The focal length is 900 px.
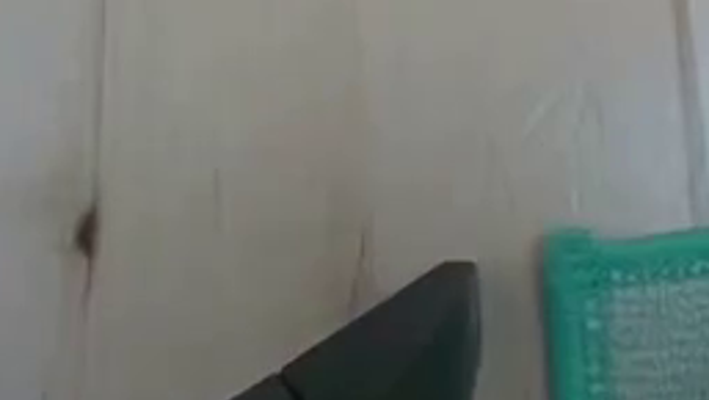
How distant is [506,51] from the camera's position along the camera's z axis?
4.02 inches

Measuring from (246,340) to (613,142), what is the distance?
46 mm

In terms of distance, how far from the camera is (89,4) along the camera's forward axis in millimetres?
107

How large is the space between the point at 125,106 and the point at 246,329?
0.091ft

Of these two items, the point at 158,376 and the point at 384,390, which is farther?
the point at 158,376

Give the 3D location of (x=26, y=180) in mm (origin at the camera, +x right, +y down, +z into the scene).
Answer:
(-34, -2, 106)

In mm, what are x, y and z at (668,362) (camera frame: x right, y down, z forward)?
(35, 19, 98)

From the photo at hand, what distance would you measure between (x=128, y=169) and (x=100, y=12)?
0.70 inches

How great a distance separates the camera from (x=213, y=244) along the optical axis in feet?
0.339

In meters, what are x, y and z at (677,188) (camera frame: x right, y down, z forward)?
(0.037, -0.001, 0.099)

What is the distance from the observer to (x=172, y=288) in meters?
0.103

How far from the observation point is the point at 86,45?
10.6 centimetres

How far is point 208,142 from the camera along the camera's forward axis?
0.342 feet

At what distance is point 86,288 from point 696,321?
66 millimetres

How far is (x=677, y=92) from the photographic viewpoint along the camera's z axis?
0.100 meters

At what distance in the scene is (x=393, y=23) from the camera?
104mm

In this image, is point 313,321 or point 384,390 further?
point 313,321

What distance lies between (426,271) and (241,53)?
32 mm

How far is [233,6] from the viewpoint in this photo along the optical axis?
105mm
